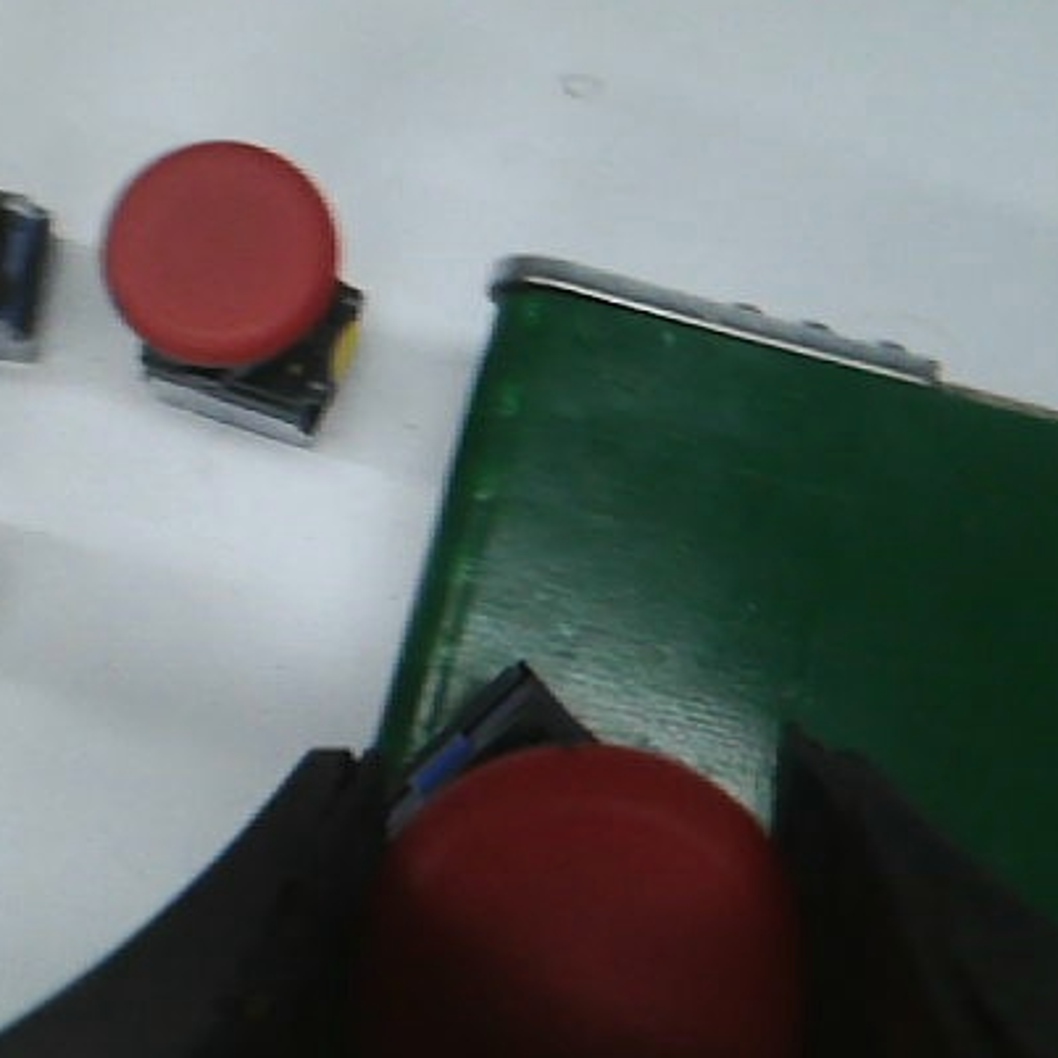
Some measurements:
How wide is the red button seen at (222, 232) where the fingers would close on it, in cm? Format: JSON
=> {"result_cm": 3.7}
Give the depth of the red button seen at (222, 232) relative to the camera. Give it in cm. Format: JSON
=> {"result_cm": 21.4}
